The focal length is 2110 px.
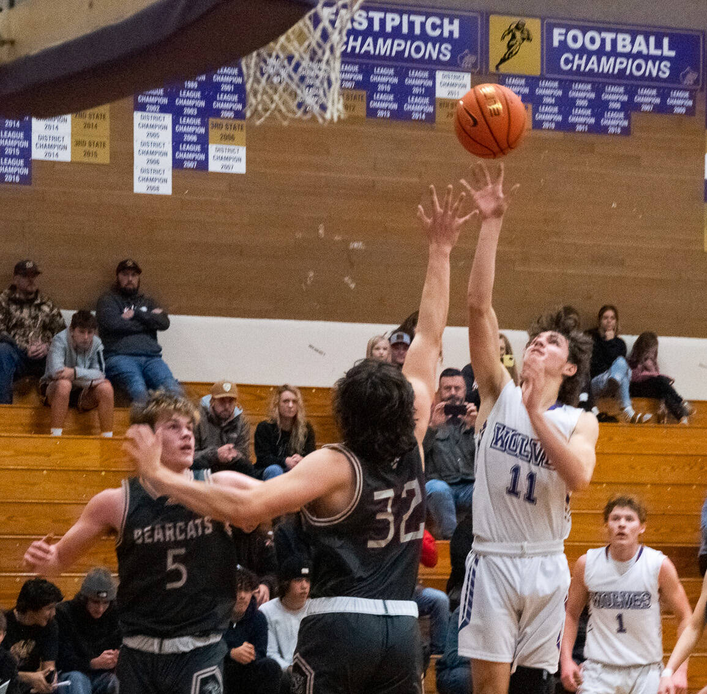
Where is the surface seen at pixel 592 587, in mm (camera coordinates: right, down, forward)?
(1373, 1387, 12117)

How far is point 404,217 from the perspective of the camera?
23.7 m

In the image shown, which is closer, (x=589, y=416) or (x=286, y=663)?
(x=589, y=416)

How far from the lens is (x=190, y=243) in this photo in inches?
894

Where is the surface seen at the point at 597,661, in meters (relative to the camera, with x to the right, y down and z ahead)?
(1.38, 1.78, 11.89)

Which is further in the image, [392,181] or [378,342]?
[392,181]

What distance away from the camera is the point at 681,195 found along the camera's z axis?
24984mm

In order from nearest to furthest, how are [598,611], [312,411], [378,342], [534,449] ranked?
[534,449] < [598,611] < [378,342] < [312,411]

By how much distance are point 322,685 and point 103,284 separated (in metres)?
15.7

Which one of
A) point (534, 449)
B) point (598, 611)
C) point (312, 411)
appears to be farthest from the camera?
point (312, 411)

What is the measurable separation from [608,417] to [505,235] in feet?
11.8

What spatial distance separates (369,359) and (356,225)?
16.4m

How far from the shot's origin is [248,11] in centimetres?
691

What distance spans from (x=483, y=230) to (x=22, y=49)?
2.59 meters

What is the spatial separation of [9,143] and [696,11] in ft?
27.8

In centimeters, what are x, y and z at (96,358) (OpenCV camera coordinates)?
(-237, 10, 1941)

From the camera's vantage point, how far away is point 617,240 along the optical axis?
24.6 m

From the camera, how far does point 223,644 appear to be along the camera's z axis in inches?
330

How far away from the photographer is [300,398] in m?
18.1

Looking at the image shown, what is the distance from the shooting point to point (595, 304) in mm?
24375

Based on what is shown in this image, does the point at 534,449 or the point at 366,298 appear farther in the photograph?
the point at 366,298

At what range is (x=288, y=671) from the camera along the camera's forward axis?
10.8 meters

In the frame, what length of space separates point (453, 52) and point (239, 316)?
13.1 feet
